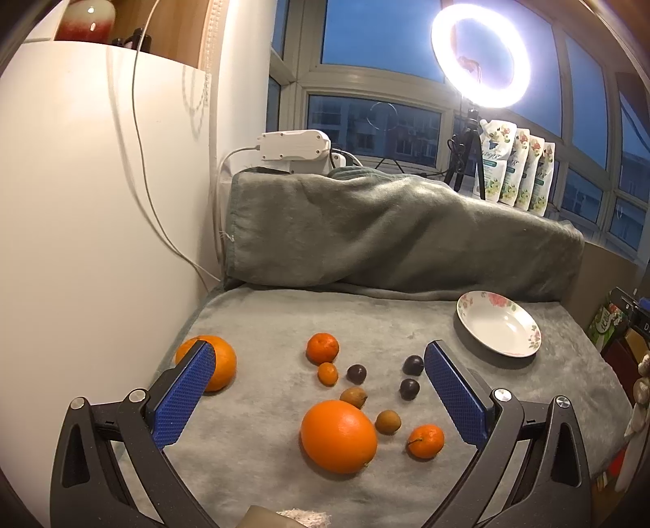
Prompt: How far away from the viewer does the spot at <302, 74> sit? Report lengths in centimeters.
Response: 85 centimeters

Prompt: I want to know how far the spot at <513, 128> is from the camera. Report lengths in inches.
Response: 16 inches

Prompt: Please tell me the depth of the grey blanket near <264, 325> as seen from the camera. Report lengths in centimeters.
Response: 36 centimeters

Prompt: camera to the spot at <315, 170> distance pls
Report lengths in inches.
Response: 16 inches

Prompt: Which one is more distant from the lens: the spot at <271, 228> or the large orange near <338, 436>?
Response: the spot at <271, 228>

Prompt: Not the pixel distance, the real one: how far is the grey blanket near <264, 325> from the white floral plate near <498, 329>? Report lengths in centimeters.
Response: 40 centimeters

